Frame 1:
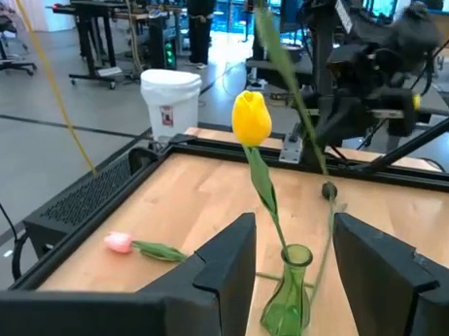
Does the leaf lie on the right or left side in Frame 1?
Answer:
Left.
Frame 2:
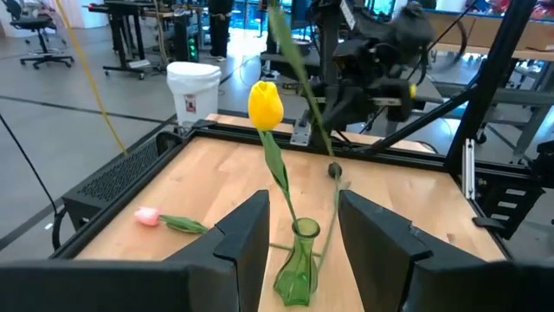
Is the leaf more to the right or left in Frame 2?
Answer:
Left.
